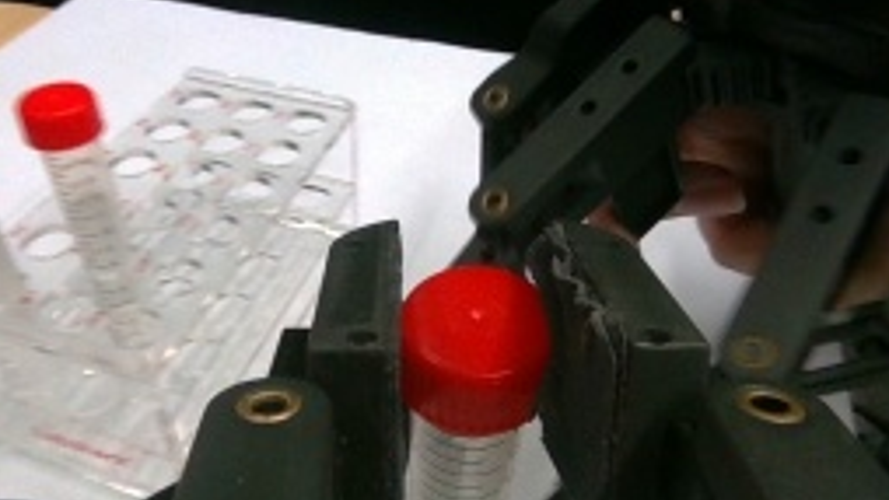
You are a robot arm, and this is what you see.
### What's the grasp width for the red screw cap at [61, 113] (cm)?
1.9 centimeters

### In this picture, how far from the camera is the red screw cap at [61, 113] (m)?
0.200 meters

